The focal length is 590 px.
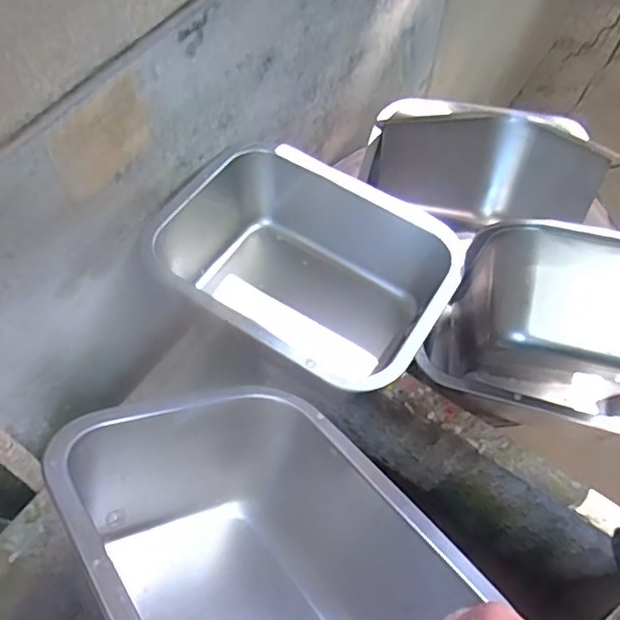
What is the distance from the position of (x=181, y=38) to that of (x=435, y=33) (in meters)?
0.604

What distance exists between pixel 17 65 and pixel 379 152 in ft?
1.584

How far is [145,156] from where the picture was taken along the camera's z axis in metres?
0.494

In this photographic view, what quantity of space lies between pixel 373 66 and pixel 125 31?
1.566 feet

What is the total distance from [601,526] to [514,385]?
20.4cm

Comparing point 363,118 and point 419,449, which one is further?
point 363,118

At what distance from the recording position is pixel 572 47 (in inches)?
85.17

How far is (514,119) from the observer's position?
1.818 ft

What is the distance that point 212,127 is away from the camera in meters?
0.555

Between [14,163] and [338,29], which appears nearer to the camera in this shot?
[14,163]

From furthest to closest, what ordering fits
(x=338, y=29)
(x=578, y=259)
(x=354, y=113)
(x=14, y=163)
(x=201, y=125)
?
(x=354, y=113) → (x=338, y=29) → (x=201, y=125) → (x=578, y=259) → (x=14, y=163)

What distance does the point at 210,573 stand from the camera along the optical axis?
409 mm

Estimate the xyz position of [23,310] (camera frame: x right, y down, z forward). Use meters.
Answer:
(-0.227, 0.000, 0.464)

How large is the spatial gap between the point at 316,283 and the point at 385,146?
0.750 ft

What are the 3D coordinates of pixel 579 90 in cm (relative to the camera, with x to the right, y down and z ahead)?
(95.7, -78.2, 208.2)

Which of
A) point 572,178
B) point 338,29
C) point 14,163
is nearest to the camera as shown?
point 14,163

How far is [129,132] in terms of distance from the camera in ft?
1.521

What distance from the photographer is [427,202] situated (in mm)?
655

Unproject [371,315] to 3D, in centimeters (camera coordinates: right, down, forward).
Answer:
(6.4, 0.6, 61.0)

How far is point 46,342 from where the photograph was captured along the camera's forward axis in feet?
1.675

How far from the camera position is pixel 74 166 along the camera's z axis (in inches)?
16.98

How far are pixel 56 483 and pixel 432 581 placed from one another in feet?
0.758

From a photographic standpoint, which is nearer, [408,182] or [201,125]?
[201,125]
